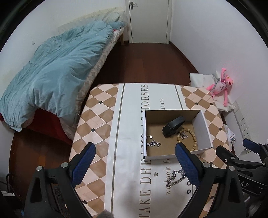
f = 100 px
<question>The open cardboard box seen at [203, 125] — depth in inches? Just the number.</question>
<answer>9.6</answer>
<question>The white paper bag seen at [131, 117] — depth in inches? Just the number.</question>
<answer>13.4</answer>
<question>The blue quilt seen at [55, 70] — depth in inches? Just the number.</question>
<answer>12.1</answer>
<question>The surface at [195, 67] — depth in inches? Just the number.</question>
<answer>44.9</answer>
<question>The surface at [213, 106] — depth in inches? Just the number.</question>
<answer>13.8</answer>
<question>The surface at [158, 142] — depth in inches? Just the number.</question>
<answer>11.4</answer>
